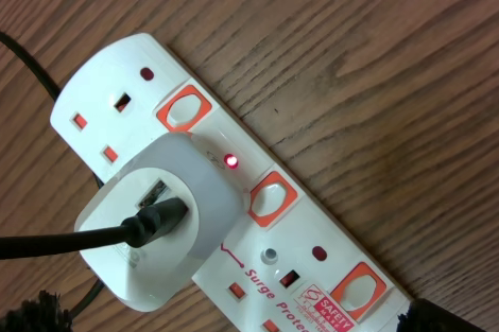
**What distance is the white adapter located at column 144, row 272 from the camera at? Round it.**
5in.

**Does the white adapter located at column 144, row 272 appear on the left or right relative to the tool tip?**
Left.

